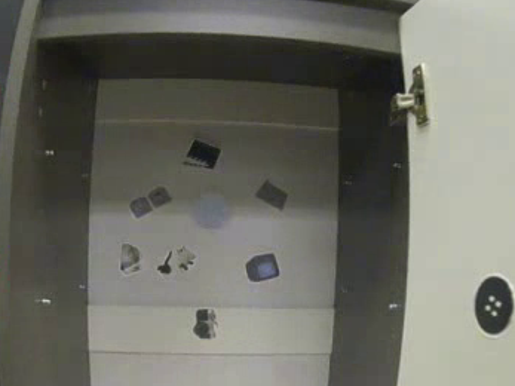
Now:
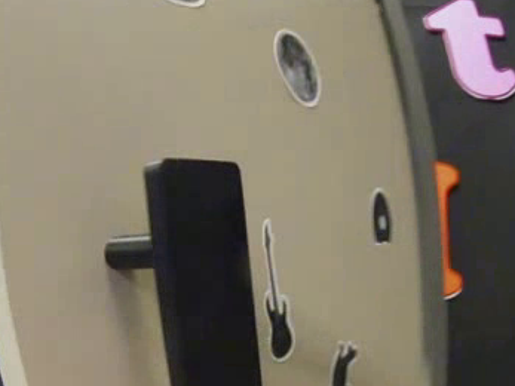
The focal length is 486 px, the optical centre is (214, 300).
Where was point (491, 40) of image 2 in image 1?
hidden
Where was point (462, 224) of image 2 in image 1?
hidden
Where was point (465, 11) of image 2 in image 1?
hidden
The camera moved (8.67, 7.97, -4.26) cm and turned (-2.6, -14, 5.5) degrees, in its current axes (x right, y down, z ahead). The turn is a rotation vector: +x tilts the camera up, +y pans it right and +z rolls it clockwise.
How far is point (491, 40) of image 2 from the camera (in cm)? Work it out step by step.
Same point in image 1: hidden, so can't triangulate
Depth by eye ≈ 73.9 cm
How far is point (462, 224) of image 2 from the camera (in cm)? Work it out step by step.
Same point in image 1: hidden, so can't triangulate
Depth by eye ≈ 84.2 cm
